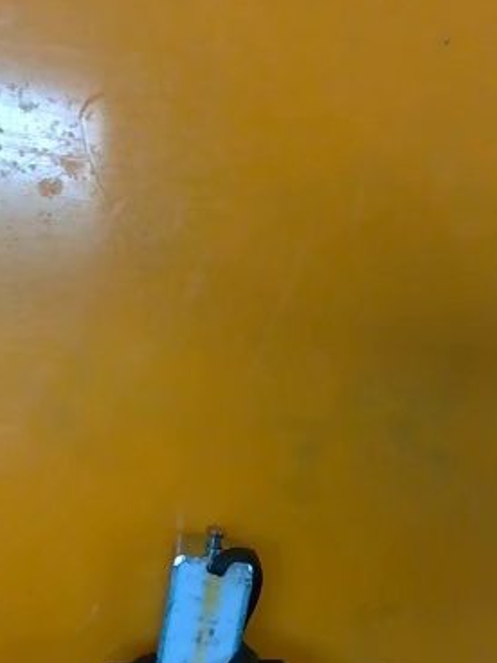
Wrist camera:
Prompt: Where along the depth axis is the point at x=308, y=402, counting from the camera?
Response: roughly 4.0 inches

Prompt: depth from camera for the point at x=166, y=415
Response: roughly 4.0 inches

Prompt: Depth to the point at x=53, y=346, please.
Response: roughly 3.9 inches

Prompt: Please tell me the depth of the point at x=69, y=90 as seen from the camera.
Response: roughly 3.8 inches

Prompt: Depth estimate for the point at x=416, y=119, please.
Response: roughly 4.0 inches

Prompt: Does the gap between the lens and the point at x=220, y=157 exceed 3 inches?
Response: yes

